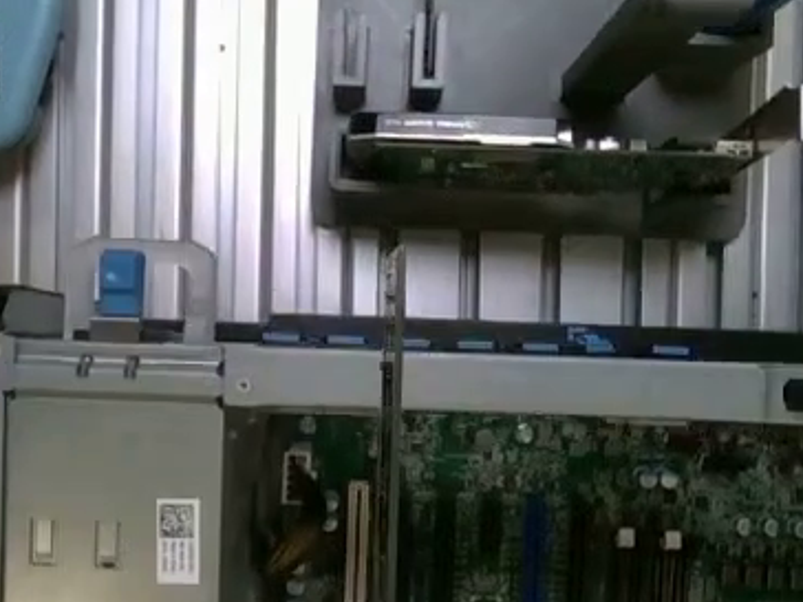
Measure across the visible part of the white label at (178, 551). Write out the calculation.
Real size ≈ 2.5 cm
Endpoints: (178, 499), (178, 583)
Size in pixels = 583 − 499 = 84 px
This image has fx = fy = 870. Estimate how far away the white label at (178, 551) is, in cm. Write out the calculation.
Distance from the camera = focal length × real size / size in pixels = 870 × 2.5 / 84 = 25.9 cm
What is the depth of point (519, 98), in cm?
41.2
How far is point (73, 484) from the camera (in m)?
0.26
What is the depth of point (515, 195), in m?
0.41
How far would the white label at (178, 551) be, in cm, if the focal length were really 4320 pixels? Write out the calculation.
Distance from the camera = focal length × real size / size in pixels = 4320 × 2.5 / 84 = 128.6 cm
